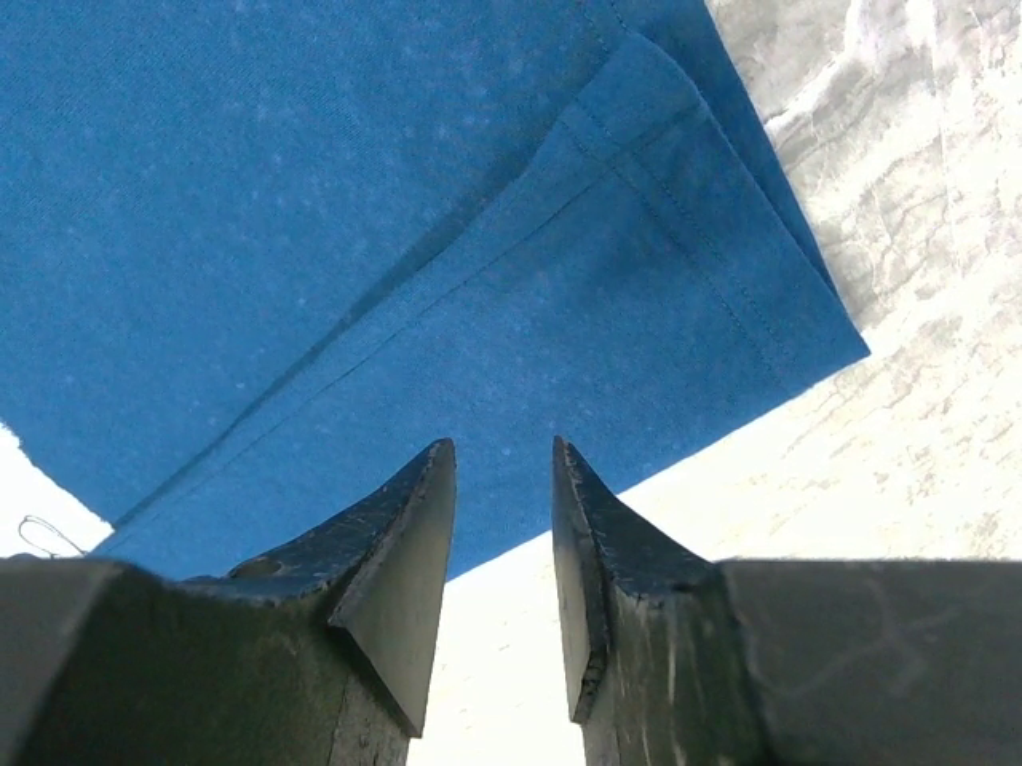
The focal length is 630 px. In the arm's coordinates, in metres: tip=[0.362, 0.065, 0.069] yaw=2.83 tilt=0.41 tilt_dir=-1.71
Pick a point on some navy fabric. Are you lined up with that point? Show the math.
Navy fabric: pixel (316, 238)
Going straight down, the gripper lands at: (522, 357)
Gap right in the image ≈ -0.060 m
Gap up in the image ≈ 0.037 m
Image right, in the arm's axes = (cos(yaw), sin(yaw)) = (cos(2.83), sin(2.83)) = (-0.952, 0.307)
Image up, in the arm's axes = (-sin(yaw), cos(yaw)) = (-0.307, -0.952)
Move = gap right · image right + gap up · image up = -0.060 · (-0.952, 0.307) + 0.037 · (-0.307, -0.952) = (0.046, -0.054) m
Goal = tip + move = (0.362, 0.065) + (0.046, -0.054) = (0.408, 0.011) m
Distance to move = √(0.046² + (-0.054)²) = 0.071 m
Lined up (within 0.02 m)? 0.071 ≥ 0.02, so no
